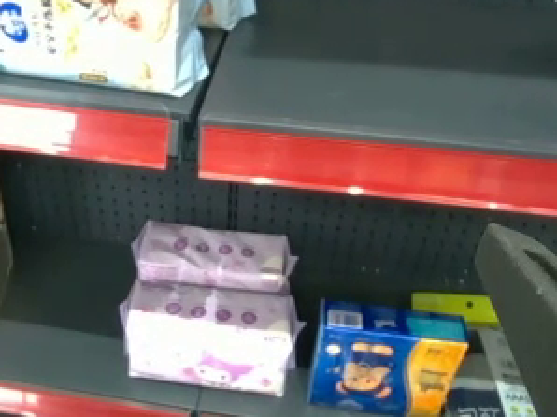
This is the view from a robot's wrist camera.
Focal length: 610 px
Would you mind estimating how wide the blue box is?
16.3 cm
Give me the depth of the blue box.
About 69.1 cm from the camera.
